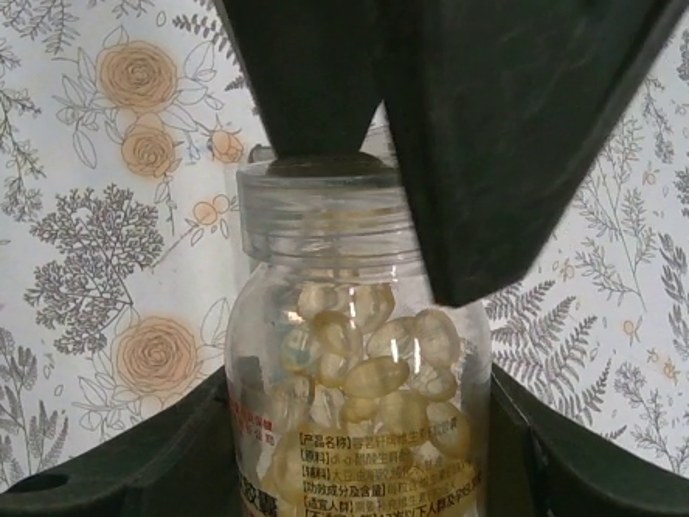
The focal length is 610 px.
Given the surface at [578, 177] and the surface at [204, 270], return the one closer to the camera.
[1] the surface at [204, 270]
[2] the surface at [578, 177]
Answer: 2
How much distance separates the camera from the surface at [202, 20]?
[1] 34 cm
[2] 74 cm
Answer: 1
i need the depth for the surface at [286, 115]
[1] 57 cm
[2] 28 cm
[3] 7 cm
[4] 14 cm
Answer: 4
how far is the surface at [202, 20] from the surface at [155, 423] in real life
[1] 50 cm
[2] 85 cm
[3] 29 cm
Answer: 3
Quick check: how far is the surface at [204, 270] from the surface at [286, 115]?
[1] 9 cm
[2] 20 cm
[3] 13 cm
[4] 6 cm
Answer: 2
